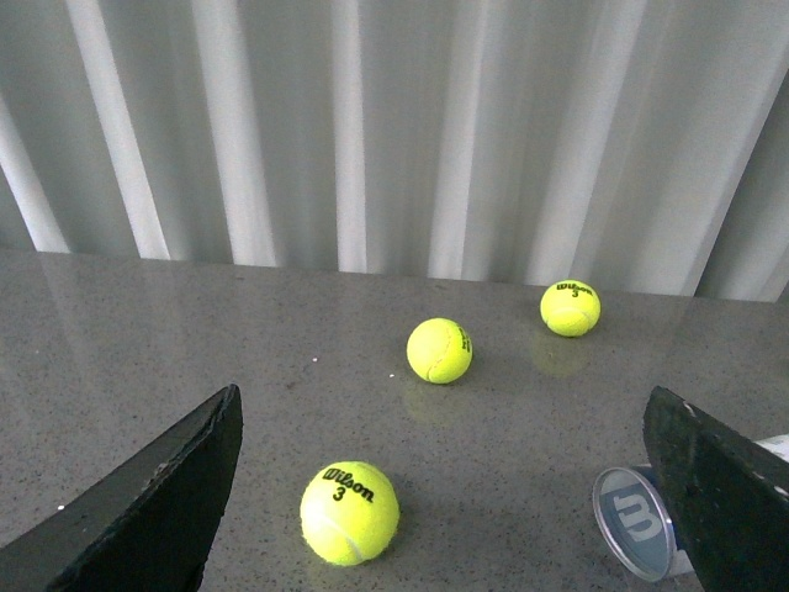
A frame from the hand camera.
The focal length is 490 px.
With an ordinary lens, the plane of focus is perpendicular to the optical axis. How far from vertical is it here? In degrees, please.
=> about 30°
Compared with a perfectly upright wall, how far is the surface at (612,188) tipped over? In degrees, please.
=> about 1°
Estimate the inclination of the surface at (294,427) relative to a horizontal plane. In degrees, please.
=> about 0°
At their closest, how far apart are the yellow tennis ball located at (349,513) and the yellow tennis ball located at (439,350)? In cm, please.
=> about 15.7 centimeters
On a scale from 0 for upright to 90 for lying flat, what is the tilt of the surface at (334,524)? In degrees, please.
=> about 38°
